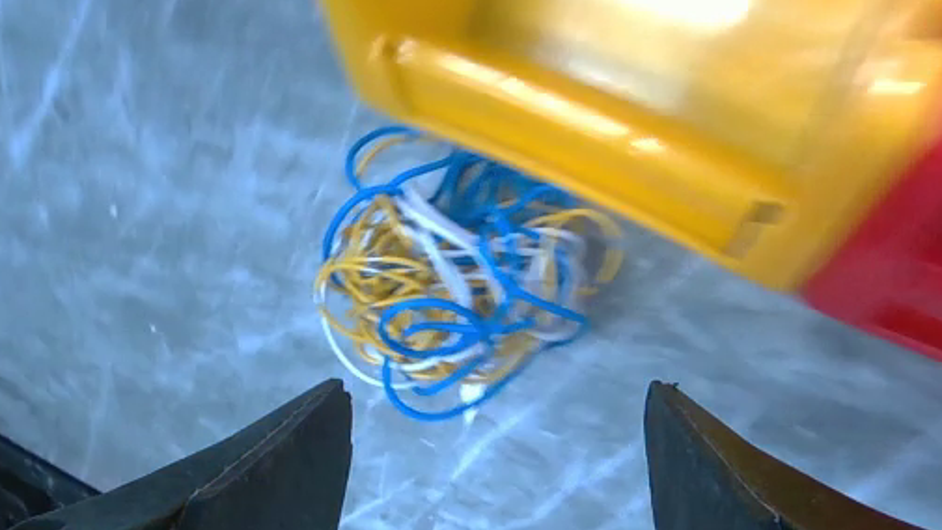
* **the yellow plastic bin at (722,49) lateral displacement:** 5.6cm to the right
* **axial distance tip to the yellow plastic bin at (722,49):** 9.0cm
